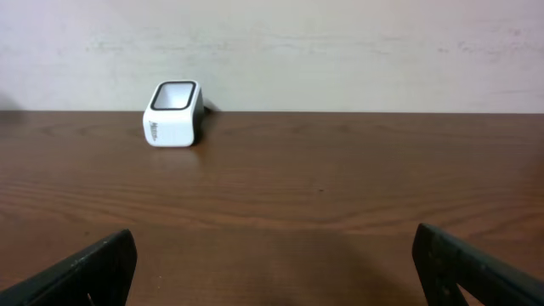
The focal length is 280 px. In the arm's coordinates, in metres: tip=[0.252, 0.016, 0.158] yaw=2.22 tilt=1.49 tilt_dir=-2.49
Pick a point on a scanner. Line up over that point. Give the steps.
Scanner: pixel (173, 114)
Spot straight below the gripper: below the picture
Error right in the picture ≈ -0.169 m
Error up in the picture ≈ 0.369 m
Picture right, in the arm's axes = (cos(yaw), sin(yaw)) = (cos(2.22), sin(2.22)) = (-0.605, 0.797)
Picture up, in the arm's axes = (-sin(yaw), cos(yaw)) = (-0.797, -0.605)
Move = error right * picture right + error up * picture up = -0.169 * (-0.605, 0.797) + 0.369 * (-0.797, -0.605) = (-0.192, -0.358) m
Goal = tip + move = (0.252, 0.016) + (-0.192, -0.358) = (0.060, -0.342) m
Distance to move = sqrt((-0.192)^2 + (-0.358)^2) = 0.406 m
Lined up before moving (within 0.02 m)? 0.406 >= 0.02, so no
